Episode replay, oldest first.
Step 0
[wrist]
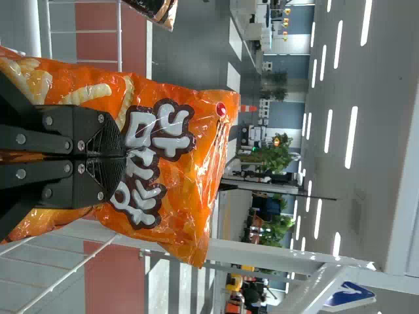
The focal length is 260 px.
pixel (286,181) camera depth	318 cm
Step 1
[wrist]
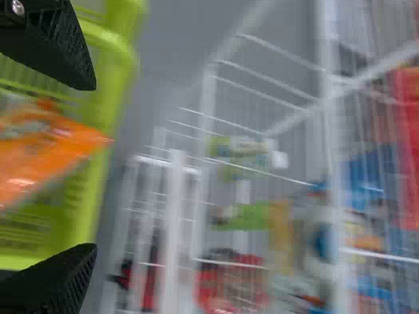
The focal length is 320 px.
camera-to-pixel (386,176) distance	40 cm
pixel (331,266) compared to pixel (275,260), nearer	pixel (331,266)
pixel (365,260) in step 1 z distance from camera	38 cm
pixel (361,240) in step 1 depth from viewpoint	40 cm
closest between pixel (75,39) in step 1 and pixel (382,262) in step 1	pixel (75,39) in step 1
